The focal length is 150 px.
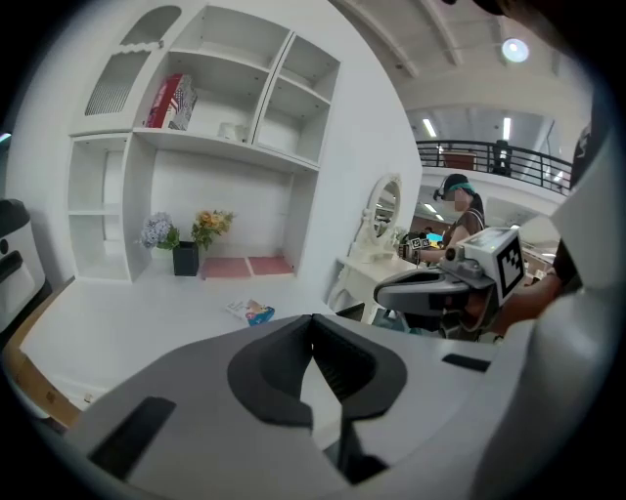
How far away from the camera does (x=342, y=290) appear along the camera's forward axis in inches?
47.12

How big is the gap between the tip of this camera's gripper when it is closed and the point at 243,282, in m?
0.550

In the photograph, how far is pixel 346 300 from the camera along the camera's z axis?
1.450 metres

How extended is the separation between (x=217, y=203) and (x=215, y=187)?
8.0cm

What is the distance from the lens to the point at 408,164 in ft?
4.765

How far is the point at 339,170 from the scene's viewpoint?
37.09 inches

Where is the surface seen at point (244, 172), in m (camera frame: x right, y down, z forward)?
(-0.329, -0.367, 0.646)

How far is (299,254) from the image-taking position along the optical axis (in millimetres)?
713

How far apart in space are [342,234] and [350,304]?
897 mm

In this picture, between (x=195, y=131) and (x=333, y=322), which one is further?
(x=195, y=131)

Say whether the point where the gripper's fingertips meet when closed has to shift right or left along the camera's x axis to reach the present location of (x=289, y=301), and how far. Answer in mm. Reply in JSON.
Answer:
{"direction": "left", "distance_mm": 90}

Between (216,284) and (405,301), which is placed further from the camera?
(216,284)

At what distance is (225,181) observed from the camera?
61.3cm

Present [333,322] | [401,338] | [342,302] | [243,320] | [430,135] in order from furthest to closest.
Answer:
[430,135]
[342,302]
[243,320]
[333,322]
[401,338]

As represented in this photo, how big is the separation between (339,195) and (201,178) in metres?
0.846

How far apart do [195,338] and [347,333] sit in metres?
0.409

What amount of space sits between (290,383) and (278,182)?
0.826 meters

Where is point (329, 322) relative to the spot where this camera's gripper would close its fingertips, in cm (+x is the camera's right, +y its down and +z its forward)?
(0.4, -0.4, -2.1)

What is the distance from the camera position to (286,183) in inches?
30.64

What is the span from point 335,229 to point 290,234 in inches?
16.57

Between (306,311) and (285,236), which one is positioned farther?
(285,236)

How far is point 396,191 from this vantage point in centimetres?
139.0

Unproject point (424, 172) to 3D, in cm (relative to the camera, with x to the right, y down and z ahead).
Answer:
(304.3, -200.6, 315.2)

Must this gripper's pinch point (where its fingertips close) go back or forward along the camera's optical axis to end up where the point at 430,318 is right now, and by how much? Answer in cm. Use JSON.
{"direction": "forward", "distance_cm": 3.9}

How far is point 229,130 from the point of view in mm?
410

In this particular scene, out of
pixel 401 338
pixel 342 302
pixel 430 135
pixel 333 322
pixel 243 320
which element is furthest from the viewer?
pixel 430 135

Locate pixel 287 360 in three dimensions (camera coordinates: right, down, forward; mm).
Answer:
(-14, 65, 71)
